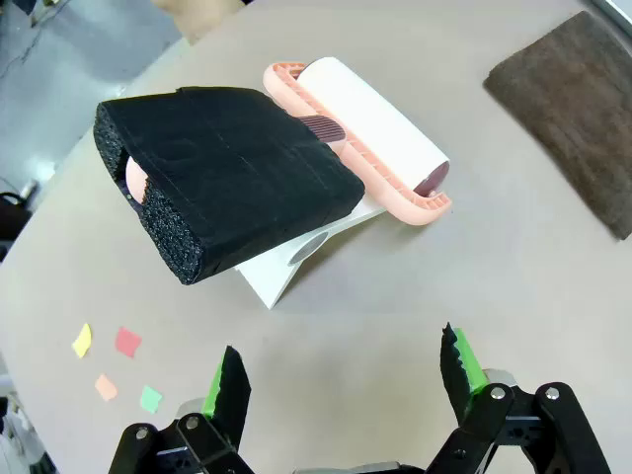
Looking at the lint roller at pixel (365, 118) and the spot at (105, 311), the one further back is the spot at (105, 311).
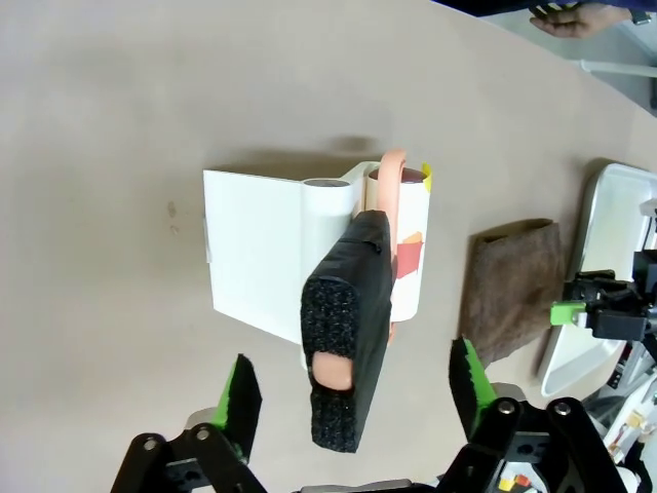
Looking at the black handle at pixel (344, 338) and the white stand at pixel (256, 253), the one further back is the white stand.
